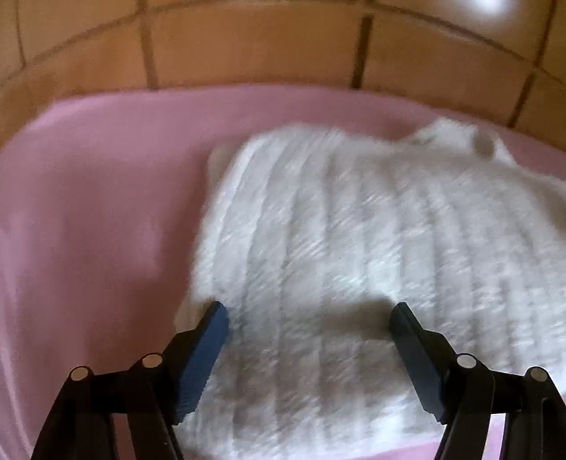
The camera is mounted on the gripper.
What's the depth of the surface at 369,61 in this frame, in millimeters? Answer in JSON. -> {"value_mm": 400}
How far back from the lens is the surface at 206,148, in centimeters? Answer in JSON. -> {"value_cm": 26.7}
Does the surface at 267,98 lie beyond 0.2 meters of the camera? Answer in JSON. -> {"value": true}
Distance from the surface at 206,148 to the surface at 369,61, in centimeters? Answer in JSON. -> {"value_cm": 33.9}
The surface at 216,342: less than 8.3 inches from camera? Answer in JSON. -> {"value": true}
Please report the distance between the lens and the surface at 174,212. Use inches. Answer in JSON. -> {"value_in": 7.9}
